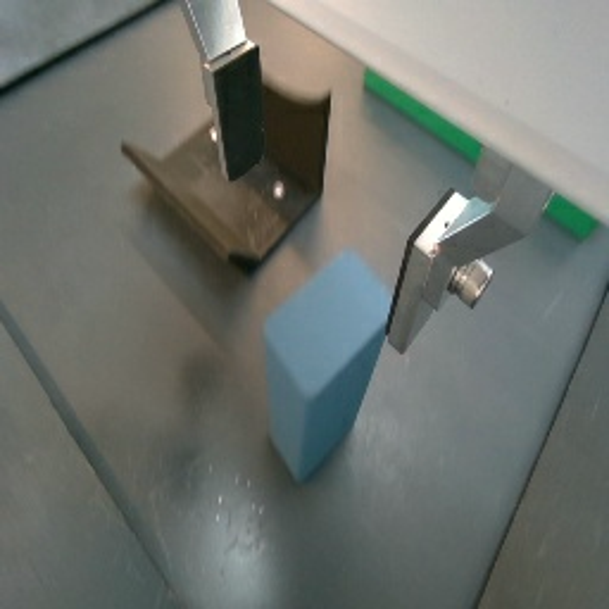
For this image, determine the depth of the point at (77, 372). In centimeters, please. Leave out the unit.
24.6
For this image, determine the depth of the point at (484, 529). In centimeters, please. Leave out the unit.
21.5
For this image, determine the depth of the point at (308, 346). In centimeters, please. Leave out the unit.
14.7
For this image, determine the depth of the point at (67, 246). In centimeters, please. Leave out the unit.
28.8
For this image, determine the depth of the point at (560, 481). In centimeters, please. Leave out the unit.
20.8
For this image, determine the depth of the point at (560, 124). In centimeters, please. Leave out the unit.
5.9
